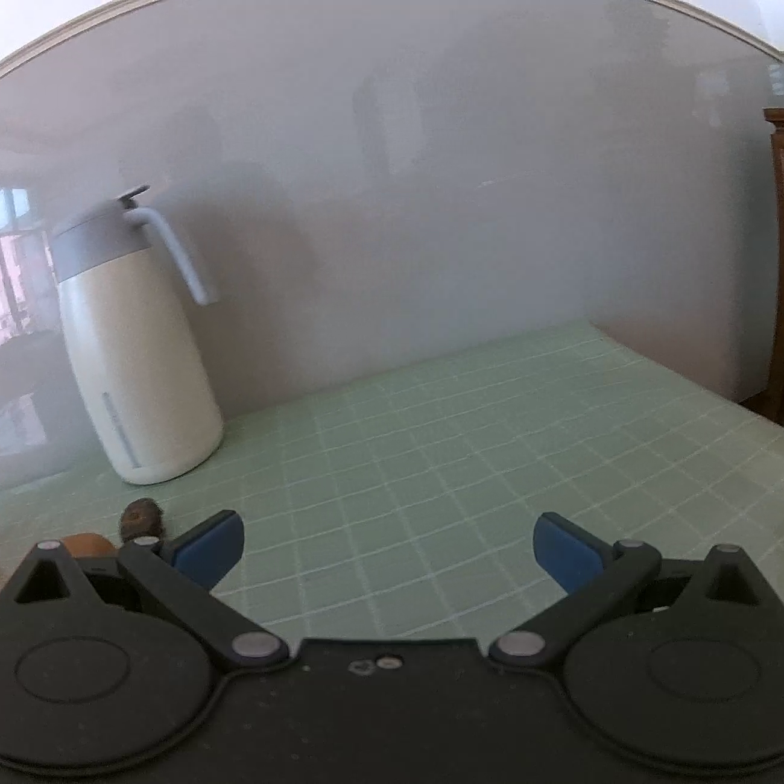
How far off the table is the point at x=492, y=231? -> roughly 0.134 meters
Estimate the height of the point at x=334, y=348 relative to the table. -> roughly 0.039 meters
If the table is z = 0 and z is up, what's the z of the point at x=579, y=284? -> roughly 0.048 meters
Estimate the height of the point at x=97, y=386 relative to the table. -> roughly 0.108 meters
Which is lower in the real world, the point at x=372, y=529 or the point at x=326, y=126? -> the point at x=372, y=529
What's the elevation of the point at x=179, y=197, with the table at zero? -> roughly 0.253 meters
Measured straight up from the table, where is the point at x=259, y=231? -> roughly 0.189 meters
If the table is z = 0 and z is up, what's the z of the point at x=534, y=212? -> roughly 0.151 meters
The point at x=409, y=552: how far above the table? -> roughly 0.000 meters
